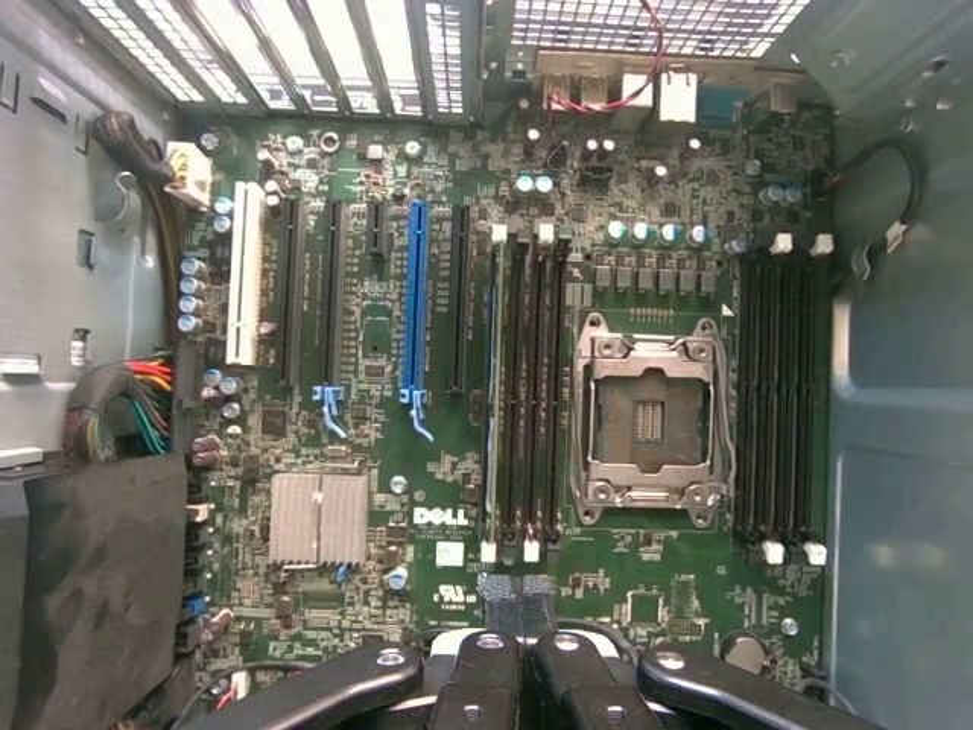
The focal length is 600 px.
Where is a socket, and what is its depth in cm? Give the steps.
Location: (645, 411)
Edge pixels: (647, 508), (652, 335)
Span in pixels = √((652 − 647)² + (508 − 335)²) = 173 px
Physical span ≈ 8.5 cm
Depth = focal length × physical span / span in pixels = 600 × 8.5 / 173 = 29.5 cm
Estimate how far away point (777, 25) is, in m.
0.242
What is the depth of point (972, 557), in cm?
21.4
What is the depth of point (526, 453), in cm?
29.3
